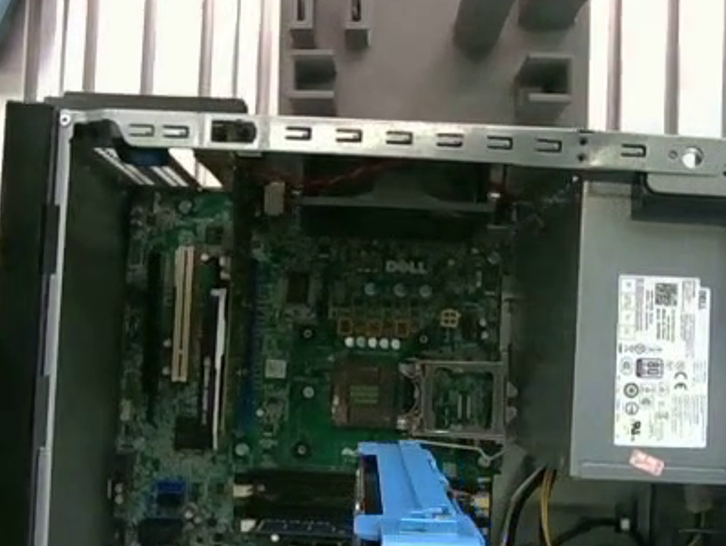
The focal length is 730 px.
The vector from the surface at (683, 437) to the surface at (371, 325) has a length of 20.3 centimeters.
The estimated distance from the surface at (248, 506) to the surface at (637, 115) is 36.7 centimeters.
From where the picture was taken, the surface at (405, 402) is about 46.1 centimeters away.
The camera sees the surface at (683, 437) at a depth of 32.2 centimeters.
